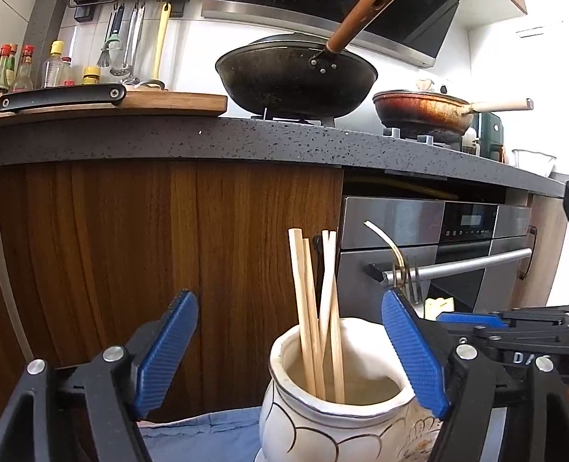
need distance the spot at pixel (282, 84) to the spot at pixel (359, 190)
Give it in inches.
9.9
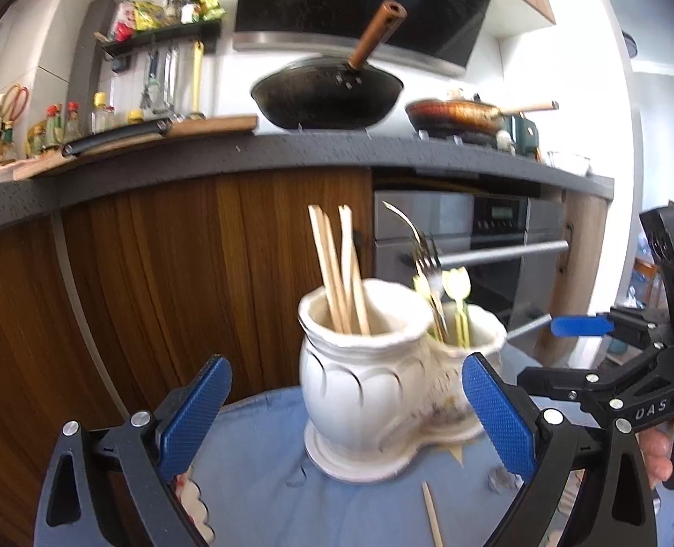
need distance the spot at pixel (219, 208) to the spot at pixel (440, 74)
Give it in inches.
43.1
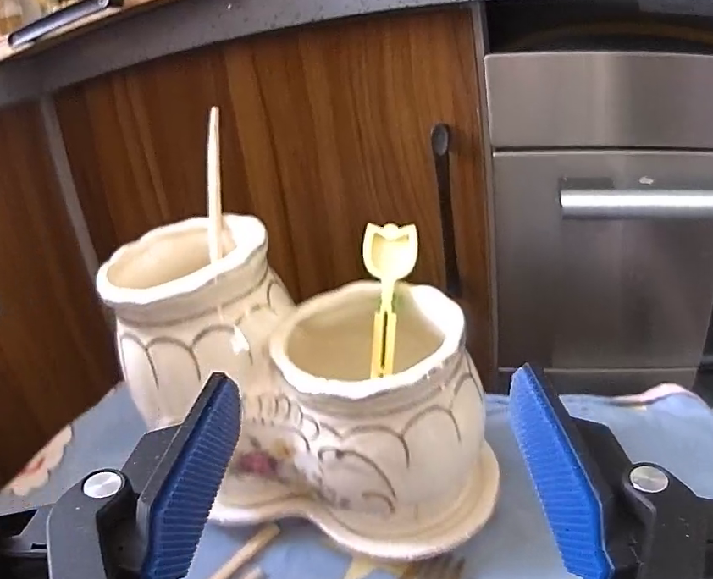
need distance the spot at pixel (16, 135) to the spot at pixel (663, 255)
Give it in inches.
25.6
